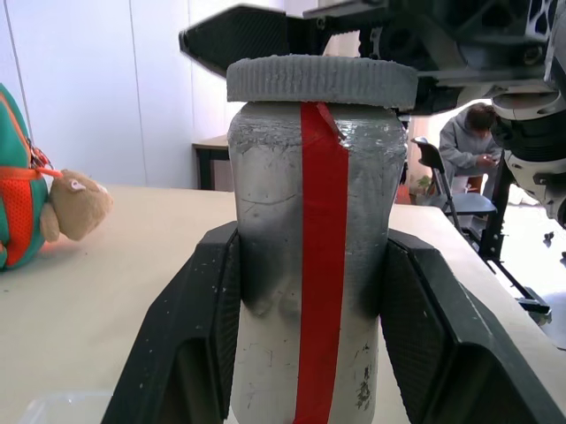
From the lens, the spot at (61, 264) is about 40.7 cm away.
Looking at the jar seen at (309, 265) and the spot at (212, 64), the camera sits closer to the jar seen at (309, 265).
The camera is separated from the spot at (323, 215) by 7.5 cm.
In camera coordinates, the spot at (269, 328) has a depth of 8.7 cm.
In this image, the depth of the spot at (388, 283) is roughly 8.4 cm.
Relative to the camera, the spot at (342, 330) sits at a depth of 8.4 cm.
